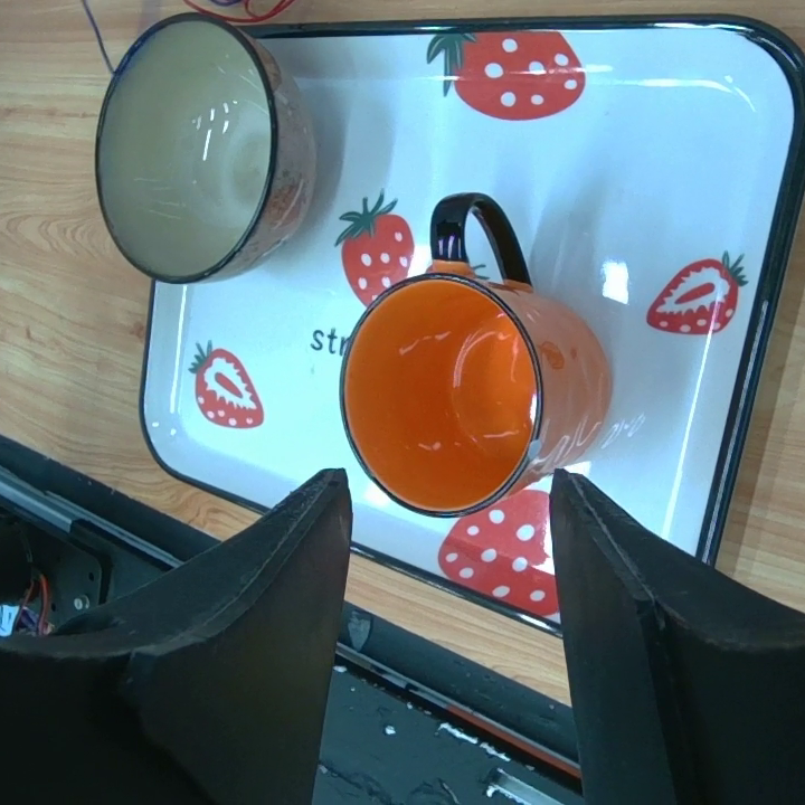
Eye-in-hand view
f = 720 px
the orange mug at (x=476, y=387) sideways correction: 0.5 inches to the right.
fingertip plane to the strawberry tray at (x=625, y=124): 8.1 inches.
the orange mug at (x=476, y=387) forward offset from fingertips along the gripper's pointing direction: 5.5 inches.
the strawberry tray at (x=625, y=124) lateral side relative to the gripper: Right.
